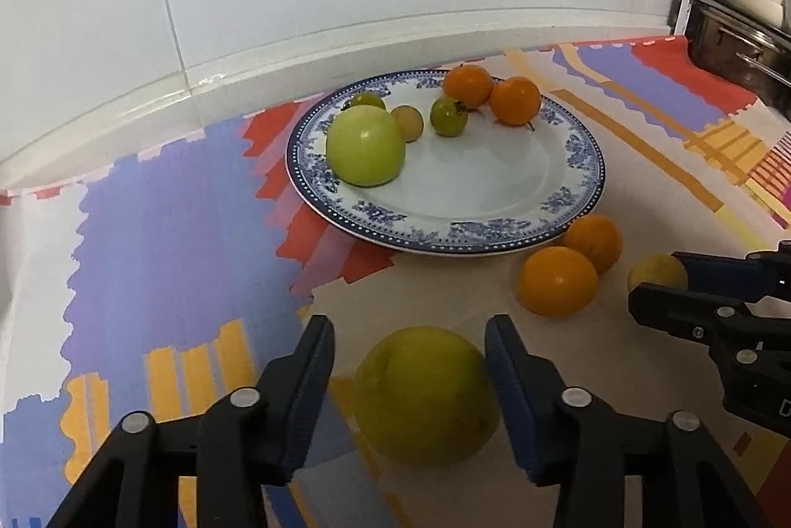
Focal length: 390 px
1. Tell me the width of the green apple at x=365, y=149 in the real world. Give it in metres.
Roughly 0.047 m
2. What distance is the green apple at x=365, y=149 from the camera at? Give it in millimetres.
Roughly 215 mm
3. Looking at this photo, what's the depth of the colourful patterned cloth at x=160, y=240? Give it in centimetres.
Roughly 20.9 cm
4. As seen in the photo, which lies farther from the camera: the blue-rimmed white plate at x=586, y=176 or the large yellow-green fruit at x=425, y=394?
The blue-rimmed white plate
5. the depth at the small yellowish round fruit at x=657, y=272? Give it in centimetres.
Roughly 14.4 cm
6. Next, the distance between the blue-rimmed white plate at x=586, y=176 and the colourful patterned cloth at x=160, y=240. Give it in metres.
Roughly 0.276 m
